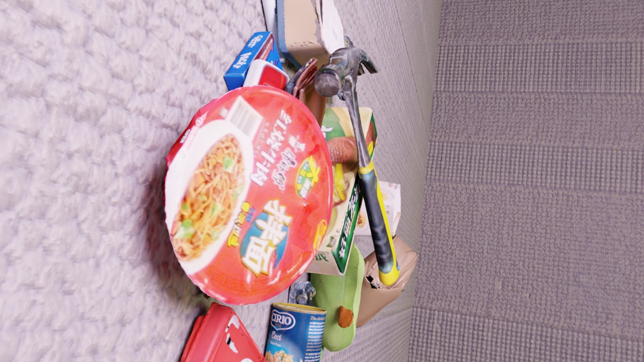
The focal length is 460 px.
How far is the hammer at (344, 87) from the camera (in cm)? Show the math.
Opposite edges: (326, 63), (398, 276)
Physical size across the line of sight ≈ 27.8 cm
Apparent size = √((398 - 326)² + (276 - 63)²) = 225 px
Depth = focal length · physical size / apparent size = 460 · 27.8 / 225 = 56.8 cm
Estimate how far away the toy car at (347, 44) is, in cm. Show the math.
Opposite edges: (349, 37), (342, 100)
Physical size across the line of sight ≈ 10.5 cm
Apparent size = √((349 - 342)² + (100 - 37)²) = 63 px
Depth = focal length · physical size / apparent size = 460 · 10.5 / 63 = 76.7 cm
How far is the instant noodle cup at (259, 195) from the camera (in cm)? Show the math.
Opposite edges: (248, 87), (248, 304)
Physical size across the line of sight ≈ 20.0 cm
Apparent size = 304 - 87 = 217 px
Depth = focal length · physical size / apparent size = 460 · 20.0 / 217 = 42.4 cm
